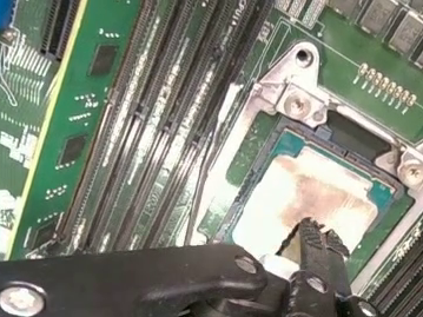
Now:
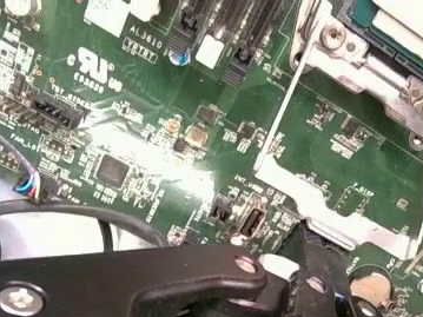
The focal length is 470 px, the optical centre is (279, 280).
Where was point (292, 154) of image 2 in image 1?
out of view
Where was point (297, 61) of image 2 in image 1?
hidden
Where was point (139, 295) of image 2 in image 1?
on the gripper
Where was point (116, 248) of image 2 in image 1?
out of view
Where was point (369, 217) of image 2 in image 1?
out of view
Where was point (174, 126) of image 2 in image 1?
out of view
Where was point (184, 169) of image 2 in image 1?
out of view
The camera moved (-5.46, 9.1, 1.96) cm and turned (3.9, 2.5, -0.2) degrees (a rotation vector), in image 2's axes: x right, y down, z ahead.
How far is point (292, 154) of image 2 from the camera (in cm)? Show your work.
In image 1: out of view, so can't triangulate
Depth by eye: about 18.8 cm
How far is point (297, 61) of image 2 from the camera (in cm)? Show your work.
In image 1: hidden, so can't triangulate
Depth by eye: about 17.1 cm
